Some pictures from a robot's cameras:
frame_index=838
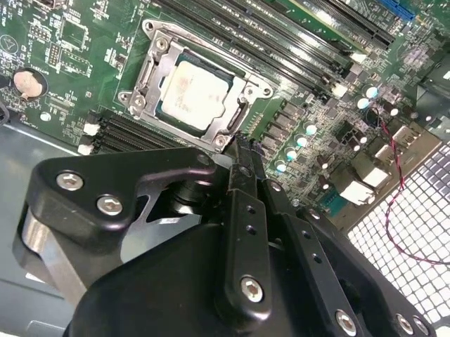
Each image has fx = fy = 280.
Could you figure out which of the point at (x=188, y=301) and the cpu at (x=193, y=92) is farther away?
cpu at (x=193, y=92)

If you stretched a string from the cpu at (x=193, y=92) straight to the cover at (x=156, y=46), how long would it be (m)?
0.039

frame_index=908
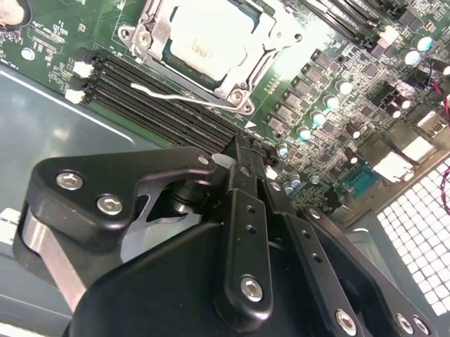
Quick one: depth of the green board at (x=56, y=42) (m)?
0.181

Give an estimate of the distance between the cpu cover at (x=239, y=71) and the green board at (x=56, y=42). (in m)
0.121

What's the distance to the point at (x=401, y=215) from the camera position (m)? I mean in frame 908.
0.185

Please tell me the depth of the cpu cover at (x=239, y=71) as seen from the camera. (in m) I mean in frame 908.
0.180

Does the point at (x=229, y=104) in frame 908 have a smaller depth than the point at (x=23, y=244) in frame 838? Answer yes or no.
No

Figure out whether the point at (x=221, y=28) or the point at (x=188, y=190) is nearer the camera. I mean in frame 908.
point at (x=188, y=190)

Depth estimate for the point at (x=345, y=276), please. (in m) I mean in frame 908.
0.096

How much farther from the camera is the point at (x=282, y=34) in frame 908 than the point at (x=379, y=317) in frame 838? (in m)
0.089

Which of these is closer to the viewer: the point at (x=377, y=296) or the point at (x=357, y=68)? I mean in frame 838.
point at (x=377, y=296)

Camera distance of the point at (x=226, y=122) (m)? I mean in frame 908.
0.205

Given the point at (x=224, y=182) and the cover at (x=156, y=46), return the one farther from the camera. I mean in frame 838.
cover at (x=156, y=46)

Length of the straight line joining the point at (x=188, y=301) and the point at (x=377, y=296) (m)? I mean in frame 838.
0.060

